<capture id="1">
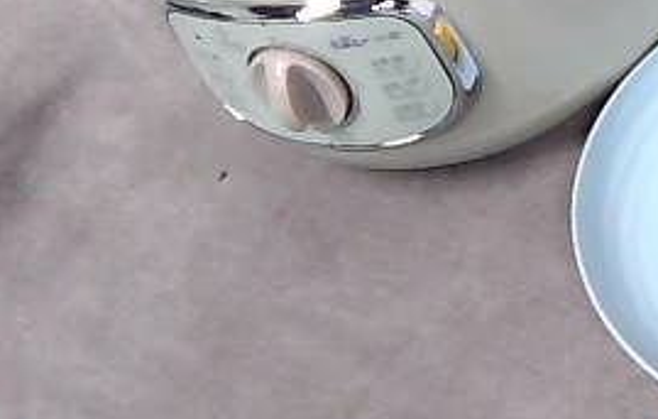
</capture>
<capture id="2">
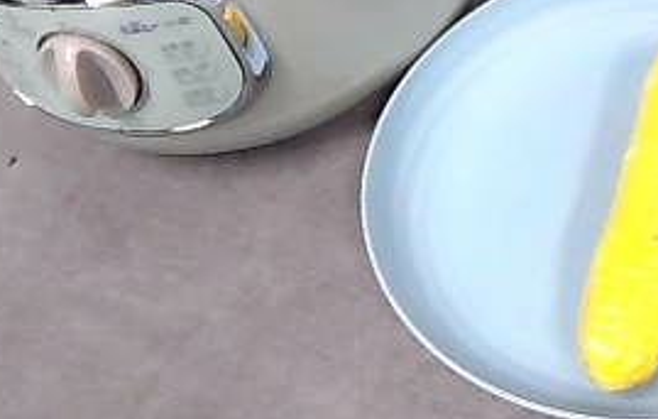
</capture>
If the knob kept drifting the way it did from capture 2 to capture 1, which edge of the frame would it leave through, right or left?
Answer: Right.
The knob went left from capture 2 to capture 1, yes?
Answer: No.
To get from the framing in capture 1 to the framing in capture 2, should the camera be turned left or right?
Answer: Right.
